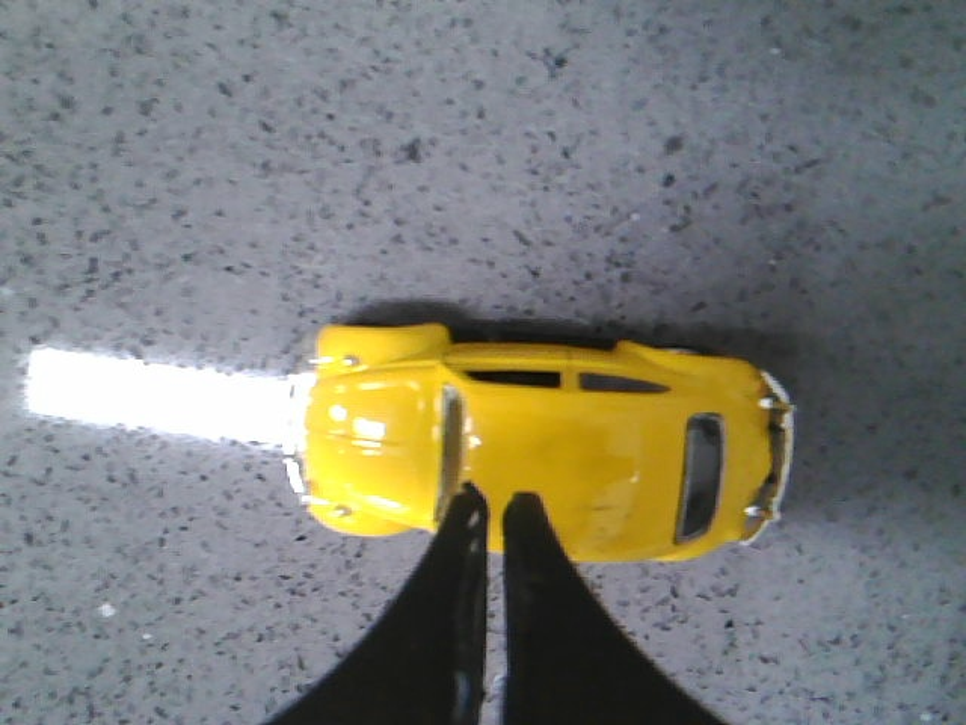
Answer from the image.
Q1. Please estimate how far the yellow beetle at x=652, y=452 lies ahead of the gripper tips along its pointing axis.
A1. 27 millimeters

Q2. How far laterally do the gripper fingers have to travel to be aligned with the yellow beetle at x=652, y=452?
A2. 31 millimeters right

